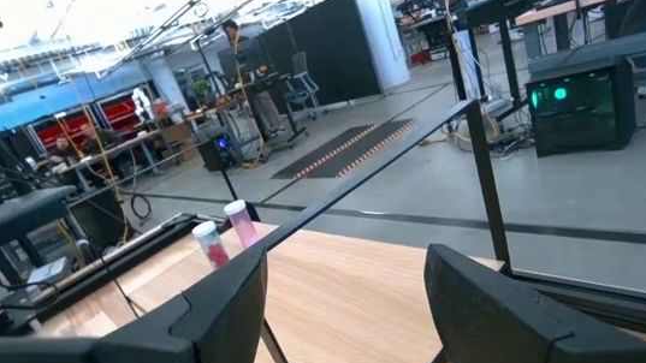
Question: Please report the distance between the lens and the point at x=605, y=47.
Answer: 7.3 feet

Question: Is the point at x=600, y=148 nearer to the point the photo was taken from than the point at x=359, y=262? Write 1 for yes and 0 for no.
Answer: 0

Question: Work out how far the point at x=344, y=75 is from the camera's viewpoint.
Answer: 16.2 feet

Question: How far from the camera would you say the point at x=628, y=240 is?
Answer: 5.0 feet

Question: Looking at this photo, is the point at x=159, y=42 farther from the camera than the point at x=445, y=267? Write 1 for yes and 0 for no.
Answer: 1

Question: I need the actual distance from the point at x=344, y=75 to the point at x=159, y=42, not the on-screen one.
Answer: 7.5 feet

